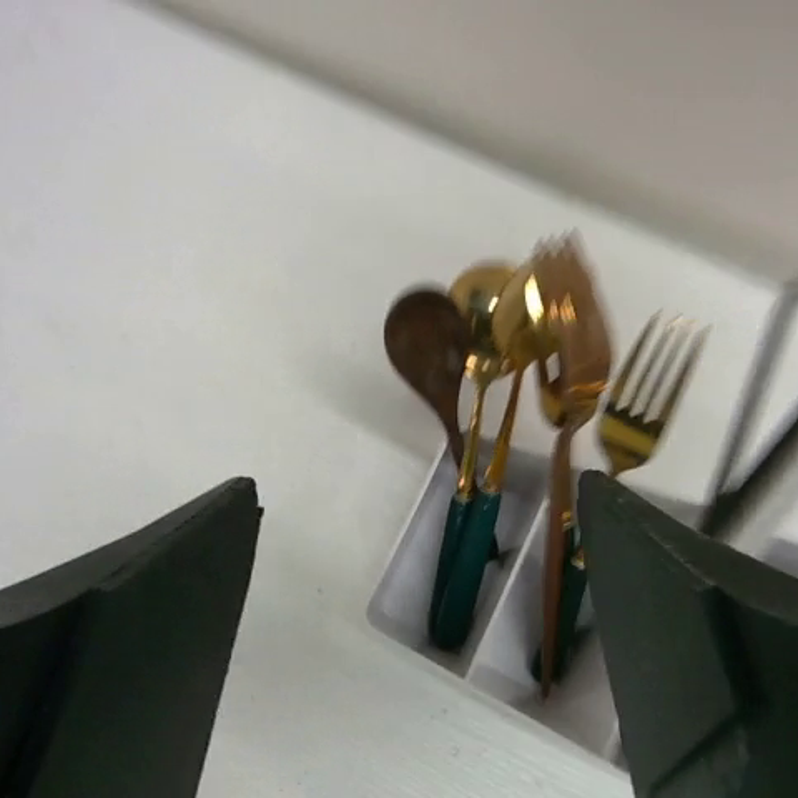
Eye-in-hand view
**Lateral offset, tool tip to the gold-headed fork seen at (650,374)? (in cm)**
right by 8.2 centimetres

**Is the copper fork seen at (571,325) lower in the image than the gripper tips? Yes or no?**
no

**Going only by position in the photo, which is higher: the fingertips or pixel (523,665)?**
the fingertips

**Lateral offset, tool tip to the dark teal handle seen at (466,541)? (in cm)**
right by 1.7 centimetres

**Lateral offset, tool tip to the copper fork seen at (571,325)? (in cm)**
right by 5.0 centimetres

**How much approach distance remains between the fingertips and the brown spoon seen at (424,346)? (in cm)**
about 9.9 centimetres

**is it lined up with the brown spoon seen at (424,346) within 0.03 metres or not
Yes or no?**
no

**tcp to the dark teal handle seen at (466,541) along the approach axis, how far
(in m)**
about 0.063 metres

